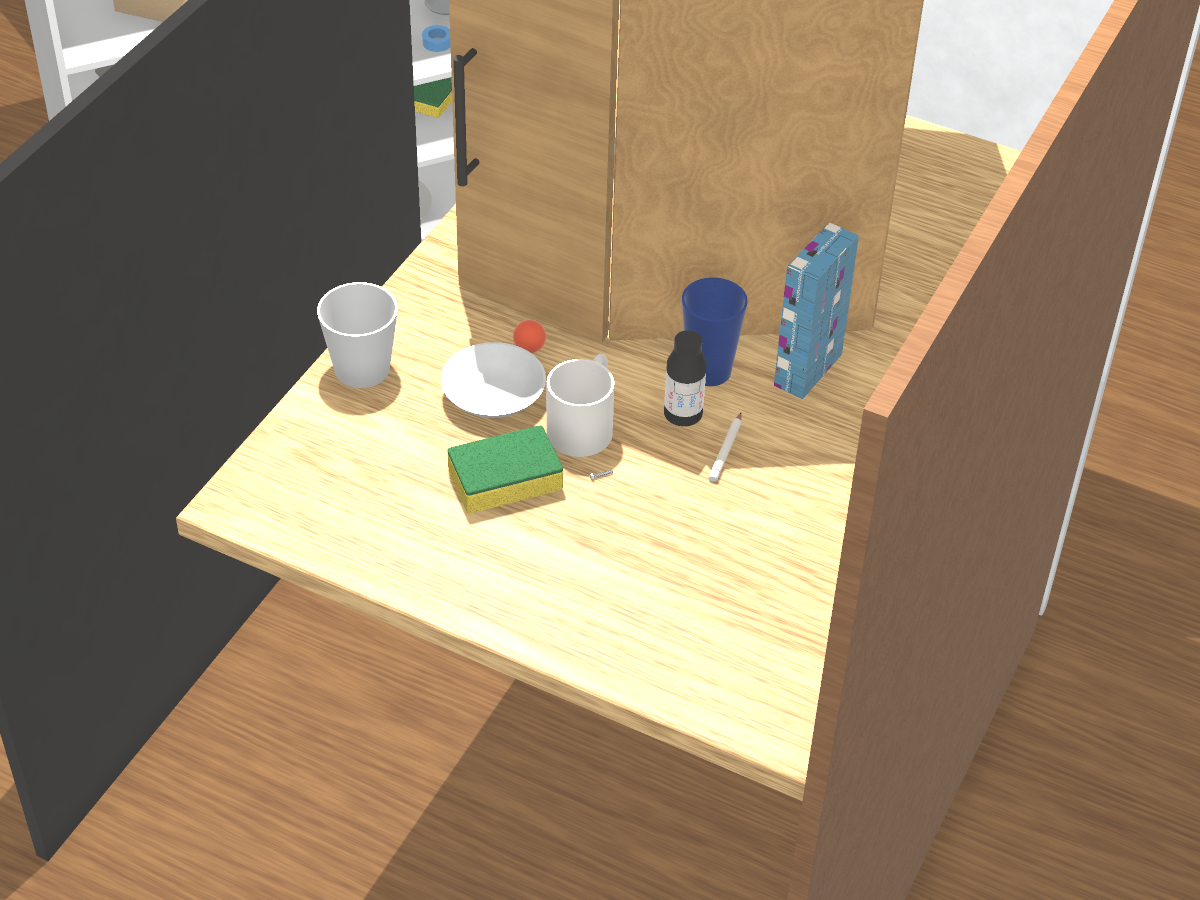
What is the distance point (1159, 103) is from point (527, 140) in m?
0.737

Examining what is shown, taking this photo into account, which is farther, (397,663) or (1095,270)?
(397,663)

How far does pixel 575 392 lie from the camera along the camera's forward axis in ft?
7.705

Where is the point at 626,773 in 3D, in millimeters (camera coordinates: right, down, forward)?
(38, 466, 3097)

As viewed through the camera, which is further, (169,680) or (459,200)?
(169,680)

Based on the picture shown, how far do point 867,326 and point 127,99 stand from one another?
897 mm

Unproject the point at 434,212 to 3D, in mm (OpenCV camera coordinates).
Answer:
(-303, -435, 3940)

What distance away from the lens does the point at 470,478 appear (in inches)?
88.55

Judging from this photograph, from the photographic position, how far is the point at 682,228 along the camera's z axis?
2339mm

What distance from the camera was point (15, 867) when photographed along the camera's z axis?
296.5 cm

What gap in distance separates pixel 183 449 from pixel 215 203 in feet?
1.171

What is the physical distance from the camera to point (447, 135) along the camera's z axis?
12.516 feet

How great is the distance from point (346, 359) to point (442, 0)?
1.599 metres

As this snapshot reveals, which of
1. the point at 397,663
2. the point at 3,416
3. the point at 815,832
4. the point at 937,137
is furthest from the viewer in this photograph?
the point at 397,663

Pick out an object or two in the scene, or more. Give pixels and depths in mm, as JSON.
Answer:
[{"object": "pen", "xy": [725, 448], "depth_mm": 2322}, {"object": "cup", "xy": [715, 322], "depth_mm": 2318}]

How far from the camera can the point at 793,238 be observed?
2362 millimetres

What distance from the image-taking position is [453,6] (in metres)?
2.226

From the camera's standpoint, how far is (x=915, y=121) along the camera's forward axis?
274.8 centimetres
